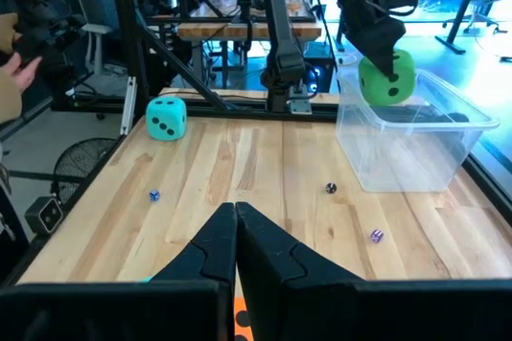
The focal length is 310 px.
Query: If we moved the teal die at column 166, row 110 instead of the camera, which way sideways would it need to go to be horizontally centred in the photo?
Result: Right
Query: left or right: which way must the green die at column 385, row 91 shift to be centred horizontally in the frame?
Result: Left
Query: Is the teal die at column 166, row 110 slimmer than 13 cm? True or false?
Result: True
